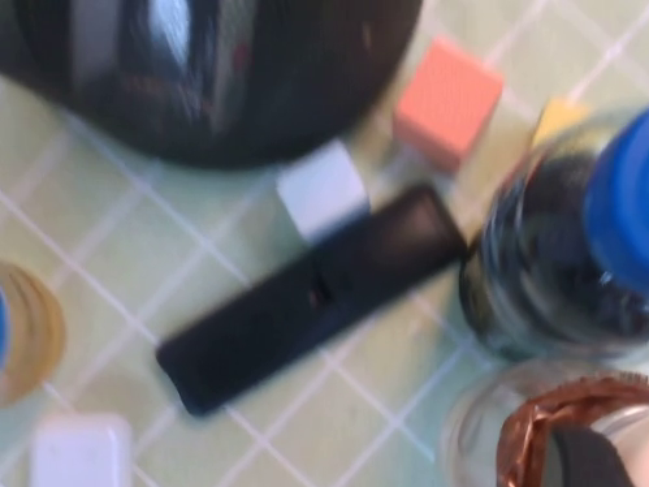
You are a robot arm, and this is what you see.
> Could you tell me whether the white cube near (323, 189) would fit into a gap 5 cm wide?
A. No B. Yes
B
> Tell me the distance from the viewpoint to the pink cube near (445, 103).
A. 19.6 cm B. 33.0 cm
B
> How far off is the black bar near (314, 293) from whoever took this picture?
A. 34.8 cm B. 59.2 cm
A
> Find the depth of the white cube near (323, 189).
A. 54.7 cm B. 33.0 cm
B
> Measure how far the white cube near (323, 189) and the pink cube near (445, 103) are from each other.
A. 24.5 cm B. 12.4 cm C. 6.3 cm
C
